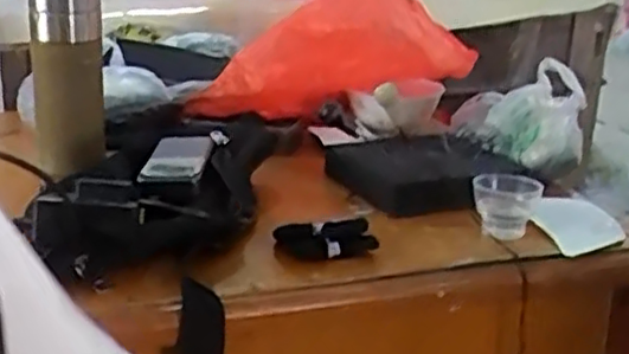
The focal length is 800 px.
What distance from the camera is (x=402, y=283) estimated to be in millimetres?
601

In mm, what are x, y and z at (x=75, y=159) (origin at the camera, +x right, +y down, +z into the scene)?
(-237, -18, 781)

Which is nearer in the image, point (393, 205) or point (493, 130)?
point (393, 205)

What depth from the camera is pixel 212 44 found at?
1052mm

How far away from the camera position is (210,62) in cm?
104.0

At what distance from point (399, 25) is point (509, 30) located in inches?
17.46

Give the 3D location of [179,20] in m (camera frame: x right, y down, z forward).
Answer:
(-0.201, -0.232, 1.174)

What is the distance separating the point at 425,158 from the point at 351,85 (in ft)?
0.71

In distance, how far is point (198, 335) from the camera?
53.6cm

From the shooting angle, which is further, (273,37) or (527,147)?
(273,37)

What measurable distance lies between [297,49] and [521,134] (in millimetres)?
279

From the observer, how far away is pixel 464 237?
2.129ft

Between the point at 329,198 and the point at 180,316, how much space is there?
285mm

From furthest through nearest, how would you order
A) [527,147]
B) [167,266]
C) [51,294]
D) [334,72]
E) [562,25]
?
[562,25] → [334,72] → [527,147] → [167,266] → [51,294]

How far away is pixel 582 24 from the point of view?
1406mm

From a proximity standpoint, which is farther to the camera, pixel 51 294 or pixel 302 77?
pixel 302 77

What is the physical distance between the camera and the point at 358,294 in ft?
1.93

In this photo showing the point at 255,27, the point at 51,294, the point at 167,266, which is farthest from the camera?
the point at 255,27

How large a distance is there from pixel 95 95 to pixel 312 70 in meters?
0.27

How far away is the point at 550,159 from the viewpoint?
78.1cm

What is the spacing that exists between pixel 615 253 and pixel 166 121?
515 mm

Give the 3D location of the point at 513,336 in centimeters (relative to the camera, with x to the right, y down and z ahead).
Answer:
(14.9, 12.0, 60.7)

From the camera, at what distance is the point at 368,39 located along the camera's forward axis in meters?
0.92
